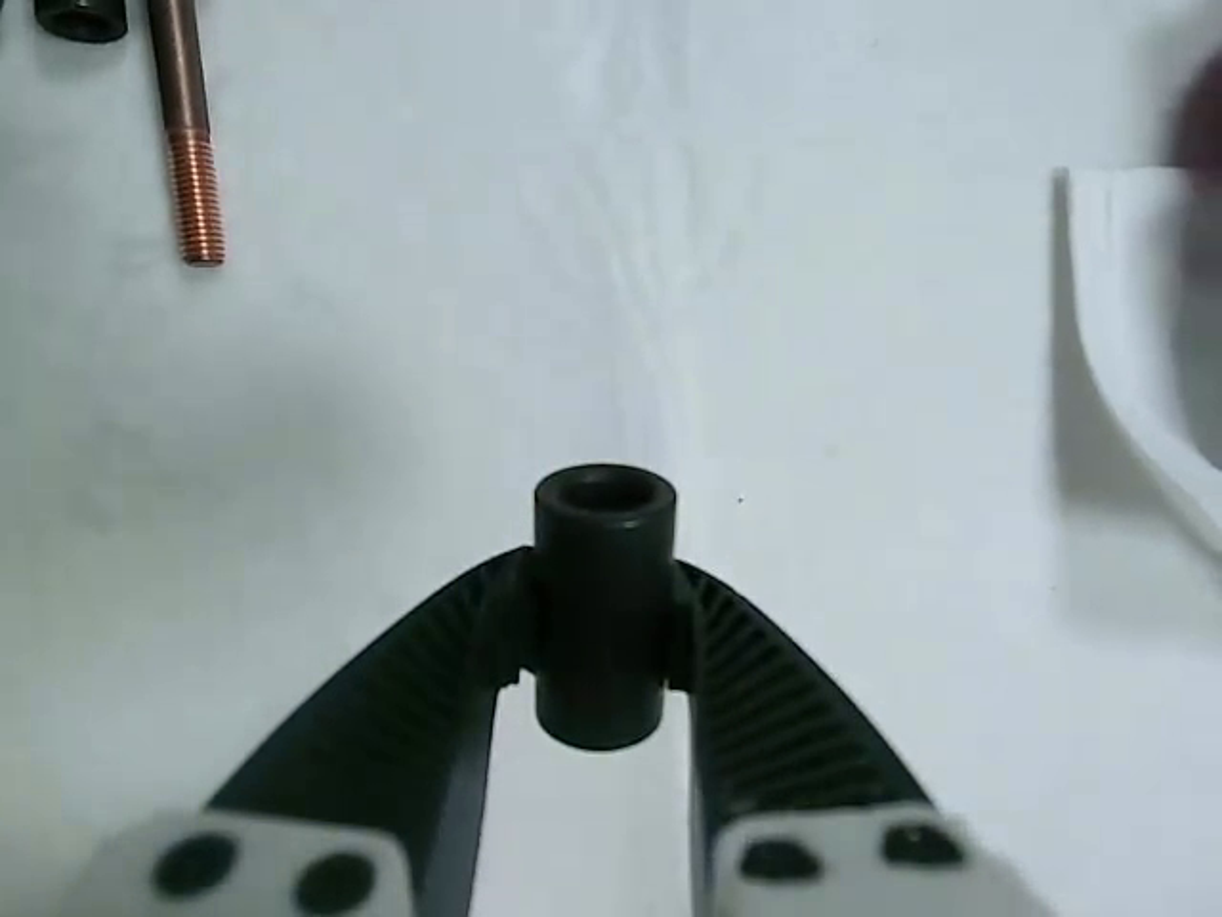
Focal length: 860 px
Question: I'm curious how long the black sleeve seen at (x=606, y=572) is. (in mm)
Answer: 44 mm

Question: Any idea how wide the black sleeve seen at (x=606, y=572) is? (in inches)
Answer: 0.8 in

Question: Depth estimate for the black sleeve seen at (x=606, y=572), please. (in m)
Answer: 0.120 m

